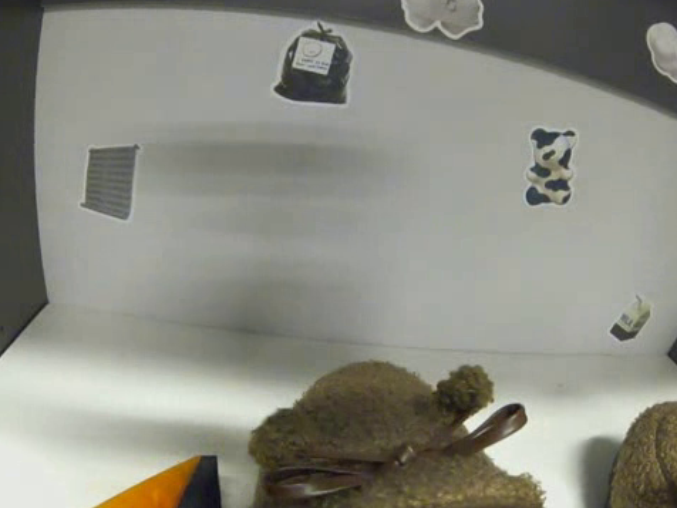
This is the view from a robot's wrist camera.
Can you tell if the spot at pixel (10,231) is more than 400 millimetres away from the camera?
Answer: No.
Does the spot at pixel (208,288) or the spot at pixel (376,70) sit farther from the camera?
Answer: spot at pixel (208,288)
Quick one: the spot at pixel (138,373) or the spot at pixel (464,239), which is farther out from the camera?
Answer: spot at pixel (464,239)
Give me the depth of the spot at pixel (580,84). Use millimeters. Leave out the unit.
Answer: 213
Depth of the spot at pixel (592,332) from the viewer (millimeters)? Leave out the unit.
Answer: 298
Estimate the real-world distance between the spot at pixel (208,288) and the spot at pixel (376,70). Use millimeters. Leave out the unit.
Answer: 163
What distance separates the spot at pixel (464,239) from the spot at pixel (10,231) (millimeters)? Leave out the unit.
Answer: 248
